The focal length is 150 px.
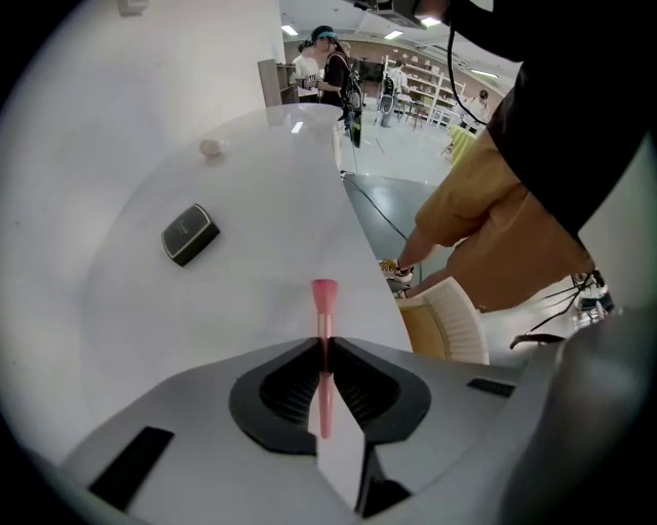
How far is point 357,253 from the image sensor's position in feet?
0.52

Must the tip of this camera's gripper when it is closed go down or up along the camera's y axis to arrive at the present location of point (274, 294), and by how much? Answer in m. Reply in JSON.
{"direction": "up", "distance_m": 0.024}

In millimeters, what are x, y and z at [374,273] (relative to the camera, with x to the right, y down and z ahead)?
(47, 10, 148)

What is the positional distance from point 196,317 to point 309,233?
0.493ft

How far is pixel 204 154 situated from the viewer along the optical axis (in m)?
0.25

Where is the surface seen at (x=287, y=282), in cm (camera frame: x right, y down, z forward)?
(-3.6, 1.9, 14.4)

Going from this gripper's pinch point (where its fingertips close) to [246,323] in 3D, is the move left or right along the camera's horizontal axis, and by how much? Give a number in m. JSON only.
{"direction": "left", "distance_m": 0.080}

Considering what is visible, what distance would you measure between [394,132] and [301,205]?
377.9 centimetres

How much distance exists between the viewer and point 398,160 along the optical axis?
1842 mm

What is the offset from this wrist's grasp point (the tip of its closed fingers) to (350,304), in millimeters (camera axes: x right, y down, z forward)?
(14, -16, 25)

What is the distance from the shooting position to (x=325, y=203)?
0.19 meters

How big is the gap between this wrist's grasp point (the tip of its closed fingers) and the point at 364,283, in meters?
0.06

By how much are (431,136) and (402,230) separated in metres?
3.52

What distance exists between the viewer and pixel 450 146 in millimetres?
2464

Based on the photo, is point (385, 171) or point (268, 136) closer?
point (268, 136)

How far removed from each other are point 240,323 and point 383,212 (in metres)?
1.33

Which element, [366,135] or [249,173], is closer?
[249,173]

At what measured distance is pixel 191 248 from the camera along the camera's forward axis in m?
0.14

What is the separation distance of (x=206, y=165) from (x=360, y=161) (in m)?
1.98

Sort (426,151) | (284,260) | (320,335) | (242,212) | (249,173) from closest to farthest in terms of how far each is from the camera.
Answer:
(320,335) → (284,260) → (242,212) → (249,173) → (426,151)

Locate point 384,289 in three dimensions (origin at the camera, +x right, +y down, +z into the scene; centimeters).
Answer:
(5.6, 2.5, 14.1)

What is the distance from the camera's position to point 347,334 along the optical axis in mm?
123

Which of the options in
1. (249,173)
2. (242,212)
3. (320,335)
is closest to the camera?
(320,335)

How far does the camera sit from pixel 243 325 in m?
0.13

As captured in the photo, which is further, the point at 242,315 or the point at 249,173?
the point at 249,173

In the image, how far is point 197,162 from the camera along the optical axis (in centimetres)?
26.7

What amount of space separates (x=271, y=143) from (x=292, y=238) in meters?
0.28
